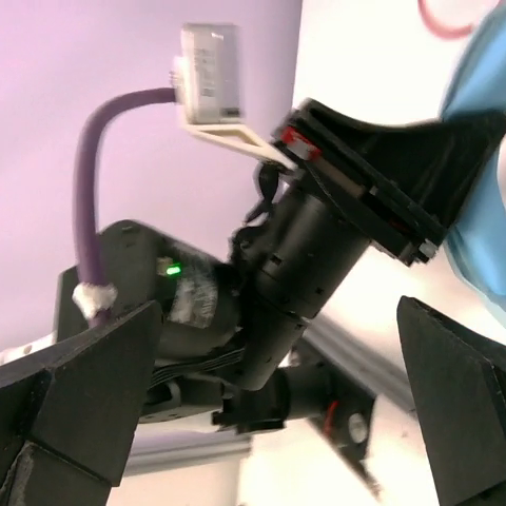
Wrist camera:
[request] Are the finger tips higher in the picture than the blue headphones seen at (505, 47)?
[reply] No.
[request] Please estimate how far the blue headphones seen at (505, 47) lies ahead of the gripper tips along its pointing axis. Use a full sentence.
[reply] The axial distance from the jaws to the blue headphones seen at (505, 47) is 12cm.
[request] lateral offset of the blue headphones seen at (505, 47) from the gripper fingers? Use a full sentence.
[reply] The left/right gap between the gripper fingers and the blue headphones seen at (505, 47) measures 11cm to the right.
